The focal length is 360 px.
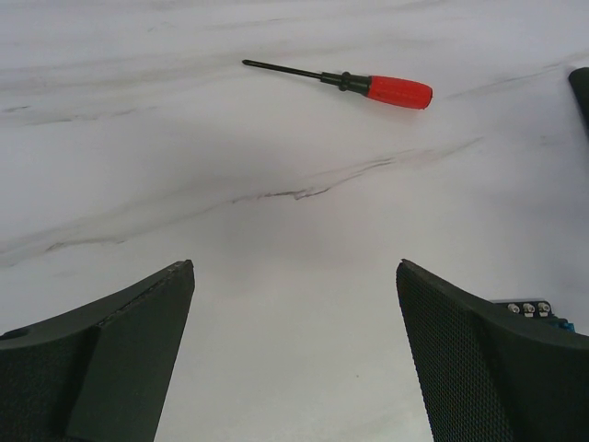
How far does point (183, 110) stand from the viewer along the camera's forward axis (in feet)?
0.932

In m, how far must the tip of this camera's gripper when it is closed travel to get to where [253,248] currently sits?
0.121

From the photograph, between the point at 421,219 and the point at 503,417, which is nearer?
the point at 503,417

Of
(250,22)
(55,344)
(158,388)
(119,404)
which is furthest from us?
(250,22)

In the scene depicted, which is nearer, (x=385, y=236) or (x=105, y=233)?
(x=105, y=233)

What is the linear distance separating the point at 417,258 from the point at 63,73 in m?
0.312

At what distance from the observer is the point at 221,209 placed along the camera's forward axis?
270mm

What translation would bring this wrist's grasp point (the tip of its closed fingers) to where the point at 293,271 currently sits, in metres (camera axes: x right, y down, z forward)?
(0.005, 0.018, 0.120)

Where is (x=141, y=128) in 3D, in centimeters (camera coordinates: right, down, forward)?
(-11.7, -7.2, 27.4)

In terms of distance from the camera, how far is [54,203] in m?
0.248

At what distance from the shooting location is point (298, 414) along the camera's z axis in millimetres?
245

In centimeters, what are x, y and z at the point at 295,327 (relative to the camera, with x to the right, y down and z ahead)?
(0.1, 7.6, 26.0)

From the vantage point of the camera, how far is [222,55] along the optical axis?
303 mm

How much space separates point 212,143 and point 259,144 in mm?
37

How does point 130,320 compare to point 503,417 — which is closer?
point 503,417

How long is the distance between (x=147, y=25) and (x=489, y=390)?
33.9 centimetres

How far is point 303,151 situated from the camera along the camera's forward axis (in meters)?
0.297

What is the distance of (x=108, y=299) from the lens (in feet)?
0.330

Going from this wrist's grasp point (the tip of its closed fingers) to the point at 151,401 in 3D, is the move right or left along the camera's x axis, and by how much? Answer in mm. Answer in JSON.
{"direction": "left", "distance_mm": 38}

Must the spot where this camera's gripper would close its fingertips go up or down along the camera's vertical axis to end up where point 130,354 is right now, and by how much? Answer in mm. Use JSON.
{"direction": "down", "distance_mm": 18}

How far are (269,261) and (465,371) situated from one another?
0.190 meters

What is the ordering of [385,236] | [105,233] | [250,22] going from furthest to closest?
[250,22] > [385,236] > [105,233]

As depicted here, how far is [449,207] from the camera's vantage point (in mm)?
312

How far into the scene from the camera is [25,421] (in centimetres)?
6.4

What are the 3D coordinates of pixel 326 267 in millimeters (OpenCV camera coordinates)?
(24, 34, 276)

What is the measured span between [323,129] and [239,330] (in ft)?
0.574

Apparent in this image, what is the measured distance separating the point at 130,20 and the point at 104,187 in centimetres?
14.6
